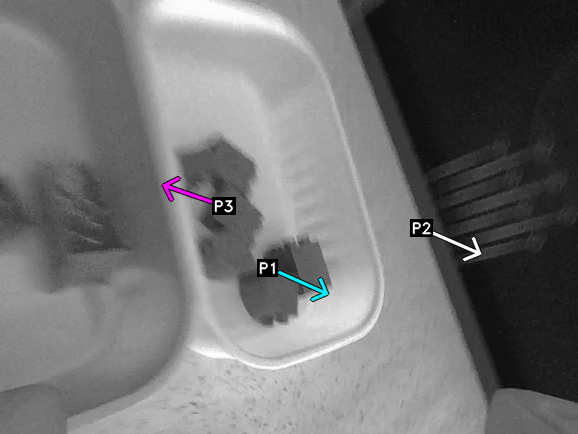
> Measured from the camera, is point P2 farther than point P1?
Yes.
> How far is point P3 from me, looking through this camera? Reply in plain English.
24.2 cm.
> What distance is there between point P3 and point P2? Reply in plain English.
About 44.1 cm apart.
